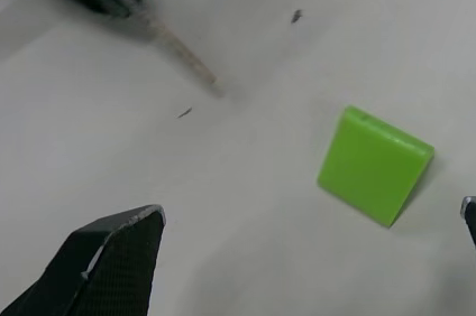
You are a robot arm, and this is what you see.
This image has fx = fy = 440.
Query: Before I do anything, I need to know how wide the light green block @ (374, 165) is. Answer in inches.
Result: Approximately 1.1 in.
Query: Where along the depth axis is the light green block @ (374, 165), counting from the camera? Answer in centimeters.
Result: Approximately 12.9 cm.
